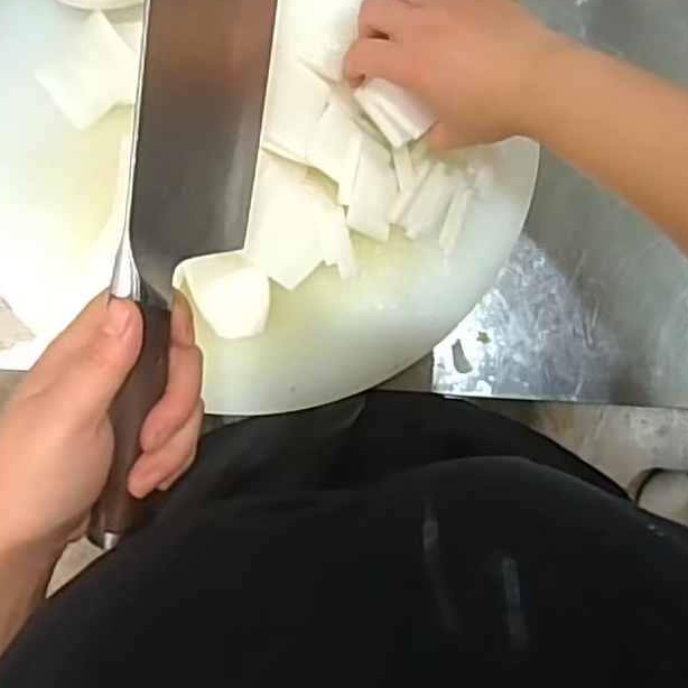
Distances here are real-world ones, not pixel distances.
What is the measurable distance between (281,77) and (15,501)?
26.6 centimetres

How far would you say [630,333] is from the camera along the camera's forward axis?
48.9cm

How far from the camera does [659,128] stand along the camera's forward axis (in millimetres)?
296

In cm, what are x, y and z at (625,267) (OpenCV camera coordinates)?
(19.3, -5.2, 48.8)

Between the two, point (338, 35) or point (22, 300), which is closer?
point (338, 35)

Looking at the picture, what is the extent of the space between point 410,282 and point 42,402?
0.784 feet

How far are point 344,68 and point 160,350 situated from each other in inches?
8.39

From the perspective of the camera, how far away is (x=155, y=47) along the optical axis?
0.906 ft

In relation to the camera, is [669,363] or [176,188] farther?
[669,363]

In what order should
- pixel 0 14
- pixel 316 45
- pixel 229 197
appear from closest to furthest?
pixel 229 197 < pixel 316 45 < pixel 0 14

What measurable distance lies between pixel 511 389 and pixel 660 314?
0.115 meters

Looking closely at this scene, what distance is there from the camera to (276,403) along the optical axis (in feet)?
1.522

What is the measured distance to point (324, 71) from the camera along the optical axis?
16.98 inches

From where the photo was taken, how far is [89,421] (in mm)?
292

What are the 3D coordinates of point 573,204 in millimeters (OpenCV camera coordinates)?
(157, -95, 485)

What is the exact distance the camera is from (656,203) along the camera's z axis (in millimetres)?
312

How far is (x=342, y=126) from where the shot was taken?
1.441 ft

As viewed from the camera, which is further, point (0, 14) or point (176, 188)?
point (0, 14)

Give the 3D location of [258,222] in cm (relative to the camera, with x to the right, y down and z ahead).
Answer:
(-5.1, -7.3, 43.9)

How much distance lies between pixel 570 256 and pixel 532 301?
42 millimetres

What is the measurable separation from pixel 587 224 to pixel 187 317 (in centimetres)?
29.2

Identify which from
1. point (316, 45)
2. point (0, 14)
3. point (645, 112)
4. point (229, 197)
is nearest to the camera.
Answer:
point (645, 112)

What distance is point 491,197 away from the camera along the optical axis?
1.514 ft
